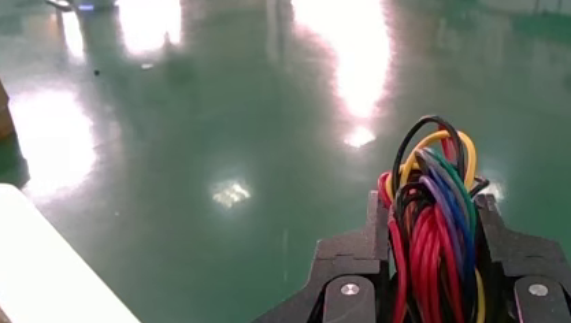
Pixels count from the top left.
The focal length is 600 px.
Input: Let me know whether the surface at 404,10 is farther from the camera than 2.9 m.
Output: Yes
Input: How far is the surface at 521,216 away from the surface at 404,10? [m] No need to be exact.
Output: Roughly 3.3 m in a straight line.
Input: how far away is the surface at 521,216 from the camera in this shot
[m] No need to be exact.
Output: Its depth is about 2.4 m.
Input: If I'm looking through this camera, how far away is the surface at 137,41? [m] No need to be exact.
Output: It's roughly 4.5 m from the lens.
Input: farther from camera: the surface at 44,75 or the surface at 78,186?
Output: Farther: the surface at 44,75
Input: The surface at 259,144 — depth? [m] No need to be exact.
Output: I'd estimate 3.1 m.
Input: camera to the surface at 423,39 distance pls
[m] No need to be exact.
Output: Estimated at 4.6 m.
